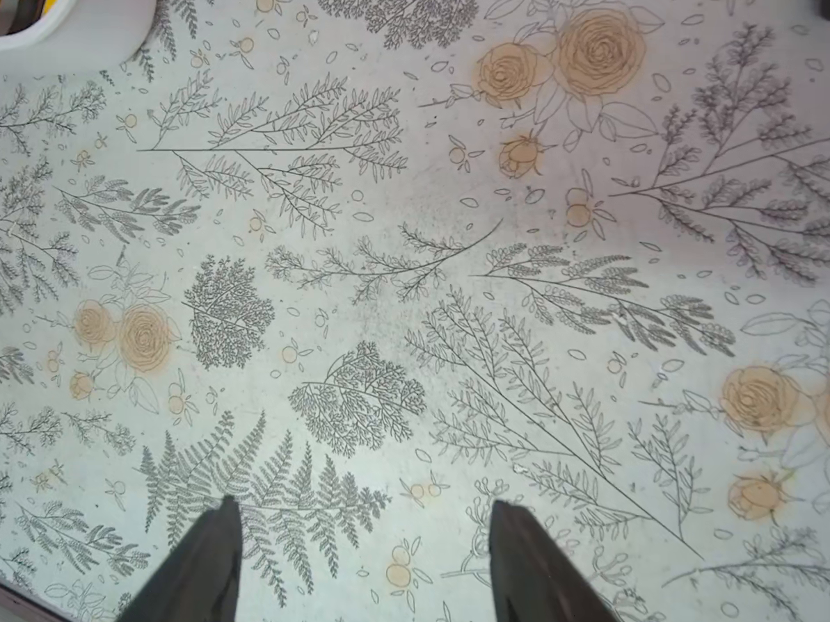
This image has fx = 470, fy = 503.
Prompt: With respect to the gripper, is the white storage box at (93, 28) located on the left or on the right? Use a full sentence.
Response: Relative to the end effector, the white storage box at (93, 28) falls on the left.

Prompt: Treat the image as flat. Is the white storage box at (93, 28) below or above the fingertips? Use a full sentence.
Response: The white storage box at (93, 28) appears above the fingertips in the image.

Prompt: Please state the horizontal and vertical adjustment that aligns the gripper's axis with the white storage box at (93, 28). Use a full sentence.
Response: In gripper coordinates, pointing the fingers straight at the white storage box at (93, 28) calls for a shift of 15.0 centimetres left and 8.6 centimetres up.

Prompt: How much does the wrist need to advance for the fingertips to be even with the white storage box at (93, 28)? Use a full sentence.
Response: In the pointing direction, the distance still to close between the jaws and the white storage box at (93, 28) is 22.5 centimetres.

